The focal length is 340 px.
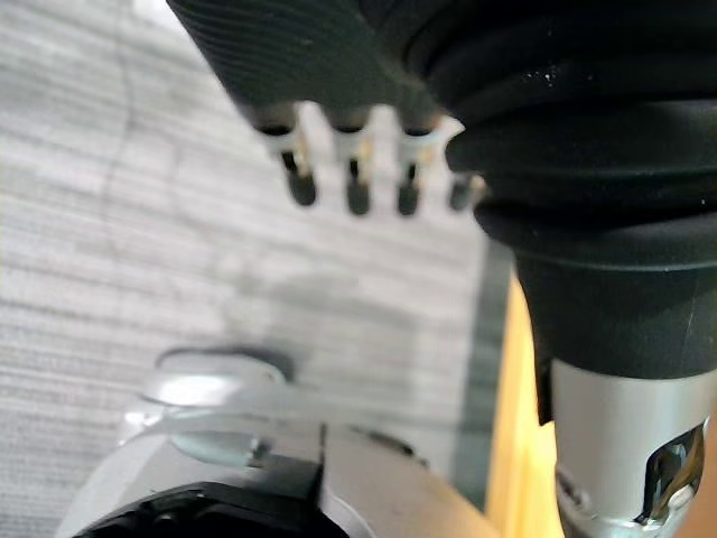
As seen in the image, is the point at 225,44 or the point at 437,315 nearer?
the point at 225,44

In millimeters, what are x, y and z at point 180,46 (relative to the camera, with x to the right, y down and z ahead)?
(-320, -392, 572)

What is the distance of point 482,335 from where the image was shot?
692 millimetres

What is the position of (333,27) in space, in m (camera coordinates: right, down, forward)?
(-0.008, -0.056, 0.076)

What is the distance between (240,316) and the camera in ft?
1.786

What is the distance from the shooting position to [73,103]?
508mm

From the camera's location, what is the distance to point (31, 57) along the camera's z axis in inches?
19.55

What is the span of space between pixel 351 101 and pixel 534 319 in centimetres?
8.4

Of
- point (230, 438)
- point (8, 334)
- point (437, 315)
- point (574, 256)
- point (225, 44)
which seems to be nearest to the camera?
point (574, 256)

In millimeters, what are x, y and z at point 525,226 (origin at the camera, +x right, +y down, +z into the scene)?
(29, -10, 64)

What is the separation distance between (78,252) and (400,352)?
1.723 ft

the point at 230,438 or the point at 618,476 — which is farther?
the point at 230,438

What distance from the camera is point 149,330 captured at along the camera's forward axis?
50.1 cm

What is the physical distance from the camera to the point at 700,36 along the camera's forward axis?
4.6 cm

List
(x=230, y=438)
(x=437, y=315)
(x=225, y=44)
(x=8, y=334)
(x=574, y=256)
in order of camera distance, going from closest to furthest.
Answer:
(x=574, y=256)
(x=225, y=44)
(x=230, y=438)
(x=8, y=334)
(x=437, y=315)

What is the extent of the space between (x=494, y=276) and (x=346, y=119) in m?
0.659

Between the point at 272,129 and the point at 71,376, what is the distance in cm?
53.1

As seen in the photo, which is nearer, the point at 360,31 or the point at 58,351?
the point at 360,31

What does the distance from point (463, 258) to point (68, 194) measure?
67.1 centimetres

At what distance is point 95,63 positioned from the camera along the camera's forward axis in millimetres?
526

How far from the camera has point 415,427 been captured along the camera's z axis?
24.31 inches

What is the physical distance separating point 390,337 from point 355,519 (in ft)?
1.643

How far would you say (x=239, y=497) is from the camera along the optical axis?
13.3 centimetres
